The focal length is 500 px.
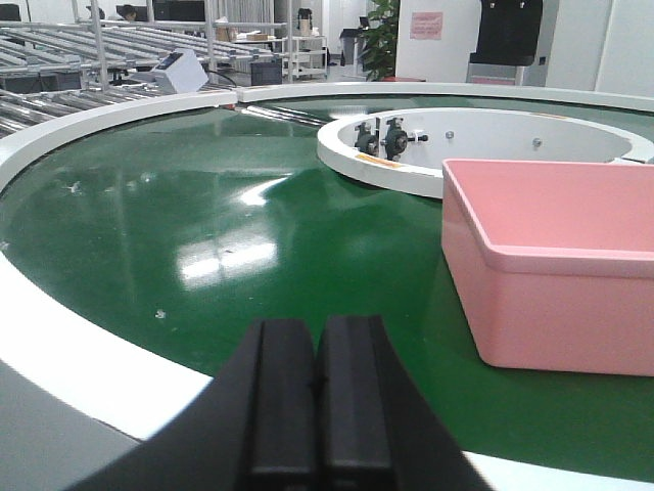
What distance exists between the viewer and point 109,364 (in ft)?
1.041

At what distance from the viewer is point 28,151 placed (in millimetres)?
811

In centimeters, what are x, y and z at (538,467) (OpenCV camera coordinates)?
(11.2, 12.2, 25.6)

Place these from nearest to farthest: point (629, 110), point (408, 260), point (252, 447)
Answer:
point (252, 447), point (408, 260), point (629, 110)

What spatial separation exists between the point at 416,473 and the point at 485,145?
1.184 metres

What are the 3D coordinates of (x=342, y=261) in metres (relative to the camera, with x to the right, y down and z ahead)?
(0.029, 0.040, 0.530)

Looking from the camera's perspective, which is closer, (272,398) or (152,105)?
(272,398)

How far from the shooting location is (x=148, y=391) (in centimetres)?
29.7

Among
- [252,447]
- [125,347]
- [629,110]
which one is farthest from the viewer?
[629,110]

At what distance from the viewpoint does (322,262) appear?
1.728ft

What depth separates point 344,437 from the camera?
0.263 feet

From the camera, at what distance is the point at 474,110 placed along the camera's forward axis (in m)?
1.176

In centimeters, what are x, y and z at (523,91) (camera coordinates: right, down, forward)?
(64.0, -40.5, 156.5)

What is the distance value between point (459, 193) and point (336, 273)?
14.4 cm

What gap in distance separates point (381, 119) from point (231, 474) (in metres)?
1.069

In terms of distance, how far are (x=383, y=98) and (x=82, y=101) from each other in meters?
0.900

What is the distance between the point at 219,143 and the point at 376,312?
0.634 metres

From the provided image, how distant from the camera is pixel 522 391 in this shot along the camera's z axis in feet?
1.138

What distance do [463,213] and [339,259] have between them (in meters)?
0.154

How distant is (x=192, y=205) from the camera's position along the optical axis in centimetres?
67.5

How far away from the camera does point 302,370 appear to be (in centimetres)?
10.0

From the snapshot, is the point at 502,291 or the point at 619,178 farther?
the point at 619,178

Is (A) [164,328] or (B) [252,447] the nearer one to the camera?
(B) [252,447]
